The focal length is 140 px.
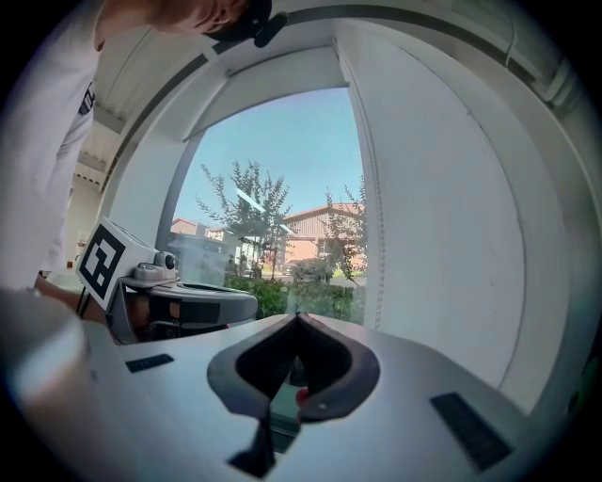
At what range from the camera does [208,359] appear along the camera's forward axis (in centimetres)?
4.2

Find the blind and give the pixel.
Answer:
[272,89]

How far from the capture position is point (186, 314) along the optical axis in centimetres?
9.2

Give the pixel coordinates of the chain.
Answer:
(380, 218)

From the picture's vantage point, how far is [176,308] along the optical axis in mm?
89

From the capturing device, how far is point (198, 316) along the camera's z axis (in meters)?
0.098

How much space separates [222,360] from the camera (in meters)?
0.043

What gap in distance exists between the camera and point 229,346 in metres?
0.053

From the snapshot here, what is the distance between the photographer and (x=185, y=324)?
9.1 cm
